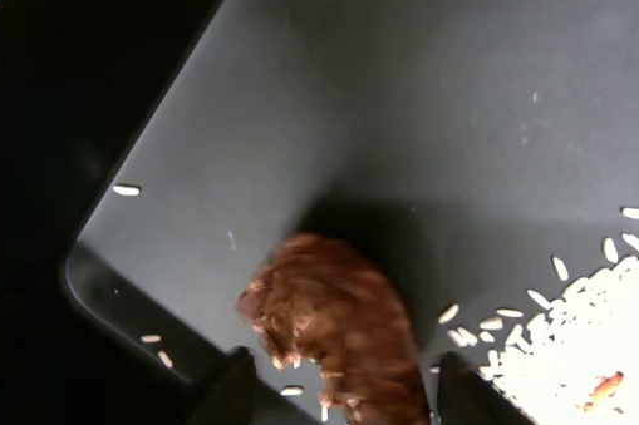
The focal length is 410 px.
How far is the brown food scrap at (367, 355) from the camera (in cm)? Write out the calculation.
True size ≈ 5.2 cm
Endpoints: (267, 261), (428, 413)
Size in the image = sqrt((428 - 267)^2 + (413 - 261)^2) = 221 px
Distance = focal length * true size / size in the image = 410 * 5.2 / 221 = 9.6 cm
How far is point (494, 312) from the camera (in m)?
0.107
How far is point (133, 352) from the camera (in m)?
0.127
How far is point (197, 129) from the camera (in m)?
0.101
